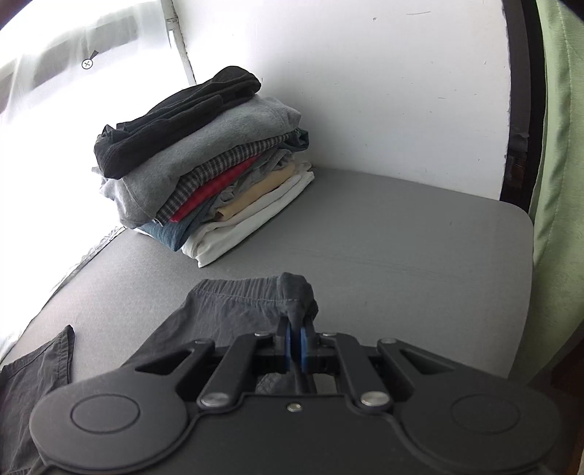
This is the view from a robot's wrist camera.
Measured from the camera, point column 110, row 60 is 39.2 cm away.
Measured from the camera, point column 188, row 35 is 48.0 cm away.
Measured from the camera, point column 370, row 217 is 38.2 cm away.
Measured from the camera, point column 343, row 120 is 43.9 cm away.
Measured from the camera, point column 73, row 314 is 37.2 cm away.
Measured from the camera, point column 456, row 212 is 34.9 cm away.
